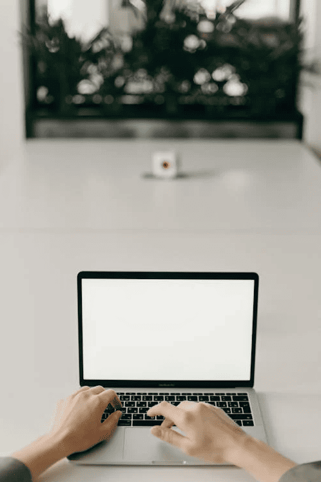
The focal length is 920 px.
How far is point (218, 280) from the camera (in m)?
1.532
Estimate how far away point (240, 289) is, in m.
1.533
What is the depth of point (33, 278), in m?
2.021
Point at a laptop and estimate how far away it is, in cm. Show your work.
Location: (167, 355)
Edge pixels: (90, 463), (223, 273)
Span in pixels = √((223 - 90)² + (463 - 273)²) = 232 px
Physical span ≈ 38.8 cm
Distance from the camera = focal length × physical span / span in pixels = 920 × 38.8 / 232 = 153.9 cm
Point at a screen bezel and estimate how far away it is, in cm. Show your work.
Location: (167, 276)
Edge pixels: (78, 327), (255, 331)
Span in pixels = √((255 - 78)² + (331 - 327)²) = 177 px
Physical span ≈ 29.6 cm
Distance from the camera = focal length × physical span / span in pixels = 920 × 29.6 / 177 = 153.9 cm
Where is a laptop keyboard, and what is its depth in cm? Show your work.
Location: (151, 399)
Edge pixels: (106, 408), (249, 404)
Span in pixels = √((249 - 106)² + (408 - 404)²) = 143 px
Physical span ≈ 23.3 cm
Distance from the camera = focal length × physical span / span in pixels = 920 × 23.3 / 143 = 149.9 cm
